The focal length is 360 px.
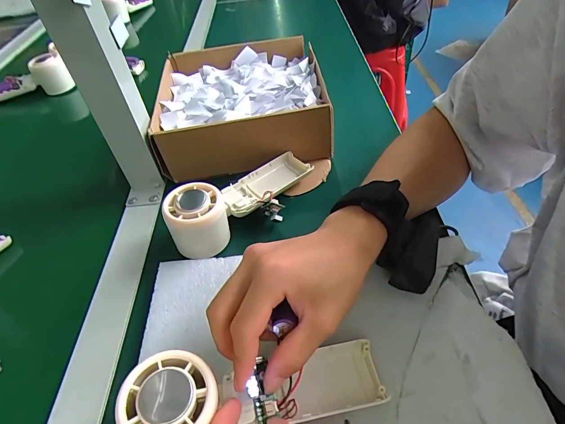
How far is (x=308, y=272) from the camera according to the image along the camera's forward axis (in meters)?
0.224

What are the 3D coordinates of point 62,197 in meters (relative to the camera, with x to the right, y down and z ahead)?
(-0.266, -0.018, 0.435)

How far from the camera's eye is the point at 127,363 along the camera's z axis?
0.933 feet

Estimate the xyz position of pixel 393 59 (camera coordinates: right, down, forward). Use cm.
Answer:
(41.8, -57.4, 135.0)

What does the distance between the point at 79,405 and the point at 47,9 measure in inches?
12.13

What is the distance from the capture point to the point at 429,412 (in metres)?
0.237

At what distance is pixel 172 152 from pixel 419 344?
0.309m

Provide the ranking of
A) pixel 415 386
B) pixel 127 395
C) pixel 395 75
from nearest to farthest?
pixel 127 395
pixel 415 386
pixel 395 75

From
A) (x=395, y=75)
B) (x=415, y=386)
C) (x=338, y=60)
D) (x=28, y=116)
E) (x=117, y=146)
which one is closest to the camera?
(x=415, y=386)

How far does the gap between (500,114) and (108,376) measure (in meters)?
0.381

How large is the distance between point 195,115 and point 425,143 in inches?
10.09

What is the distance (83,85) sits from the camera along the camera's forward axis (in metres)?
0.347

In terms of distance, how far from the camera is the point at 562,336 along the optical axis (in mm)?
257

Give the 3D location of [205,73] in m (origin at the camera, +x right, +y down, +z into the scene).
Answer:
(-0.107, -0.193, 0.500)

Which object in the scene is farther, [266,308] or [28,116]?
[28,116]

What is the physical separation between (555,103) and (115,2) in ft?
3.102

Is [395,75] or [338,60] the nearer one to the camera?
[338,60]

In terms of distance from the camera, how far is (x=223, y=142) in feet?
1.303

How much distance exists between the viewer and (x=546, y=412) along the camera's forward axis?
0.756 ft

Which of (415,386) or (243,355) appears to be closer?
(243,355)

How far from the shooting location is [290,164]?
0.411 m

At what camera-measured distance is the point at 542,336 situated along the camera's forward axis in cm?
27.1

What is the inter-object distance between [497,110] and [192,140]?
0.292 m
